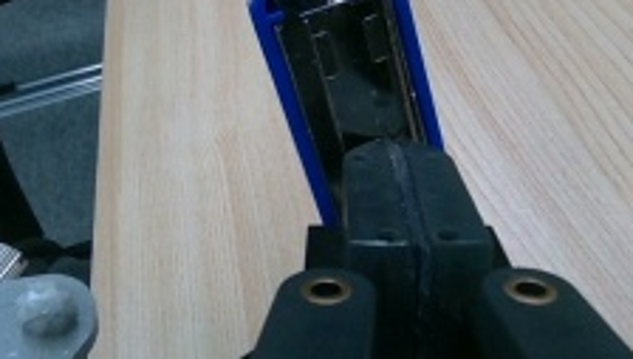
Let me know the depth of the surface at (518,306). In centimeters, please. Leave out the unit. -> 6.8
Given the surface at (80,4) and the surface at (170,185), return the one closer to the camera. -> surface at (170,185)
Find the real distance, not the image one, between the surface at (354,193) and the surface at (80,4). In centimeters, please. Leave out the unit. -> 166.9
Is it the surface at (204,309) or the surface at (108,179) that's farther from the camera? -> surface at (108,179)
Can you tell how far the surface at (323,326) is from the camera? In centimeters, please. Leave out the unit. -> 6.6
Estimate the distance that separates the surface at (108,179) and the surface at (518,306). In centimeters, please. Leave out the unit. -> 21.3
